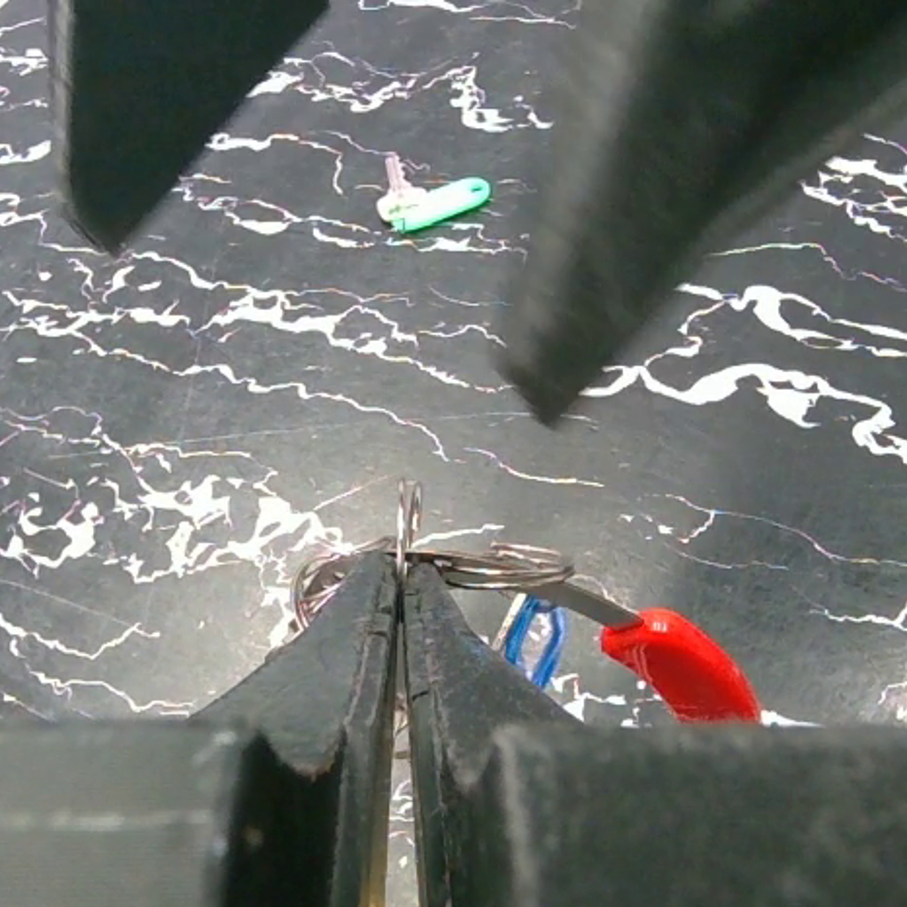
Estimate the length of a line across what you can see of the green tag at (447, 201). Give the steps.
Real span ≈ 5.0 cm
Endpoints: (392, 223), (490, 185)
Span in the image = sqrt((490 - 392)^2 + (223 - 185)^2) = 105 px
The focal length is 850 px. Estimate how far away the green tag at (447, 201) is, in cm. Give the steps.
Depth = focal length * real span / span in the image = 850 * 5.0 / 105 = 40.5 cm
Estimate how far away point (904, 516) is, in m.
0.272
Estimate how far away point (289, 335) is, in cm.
37.6
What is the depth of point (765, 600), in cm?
26.6
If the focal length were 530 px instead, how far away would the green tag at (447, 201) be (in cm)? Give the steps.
Depth = focal length * real span / span in the image = 530 * 5.0 / 105 = 25.2 cm
